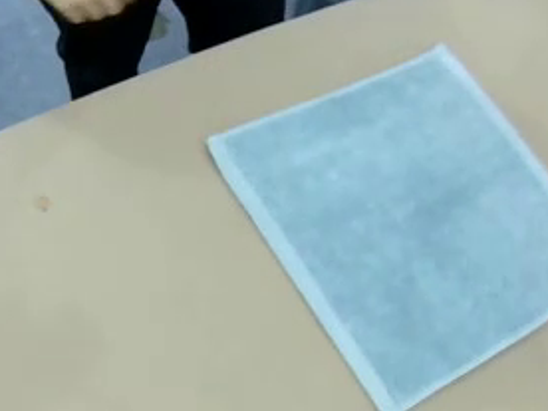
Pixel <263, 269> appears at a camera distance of 71 cm.
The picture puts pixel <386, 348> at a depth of 70 cm.
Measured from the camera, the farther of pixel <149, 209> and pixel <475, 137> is pixel <475, 137>.
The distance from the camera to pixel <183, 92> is 80 cm.
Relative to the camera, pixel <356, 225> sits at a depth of 75 cm.
